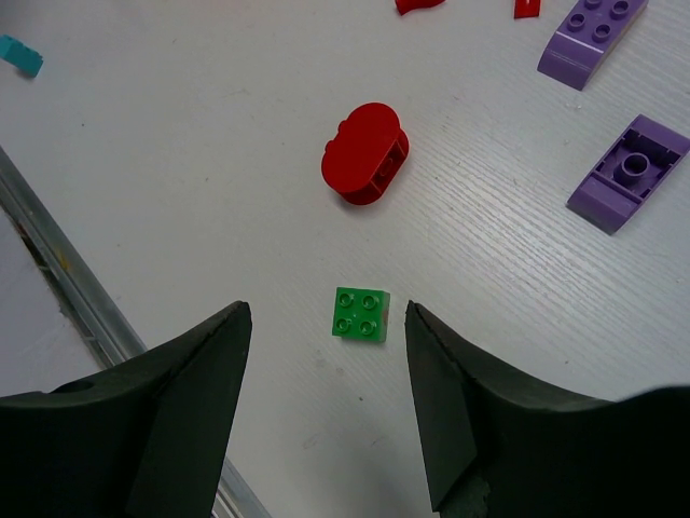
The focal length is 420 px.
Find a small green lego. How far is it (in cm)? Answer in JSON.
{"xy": [360, 315], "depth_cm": 26.7}
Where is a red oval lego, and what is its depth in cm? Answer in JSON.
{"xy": [368, 151], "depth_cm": 26.8}
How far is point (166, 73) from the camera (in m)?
0.380
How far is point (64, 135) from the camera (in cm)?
41.4
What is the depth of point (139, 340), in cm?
34.8
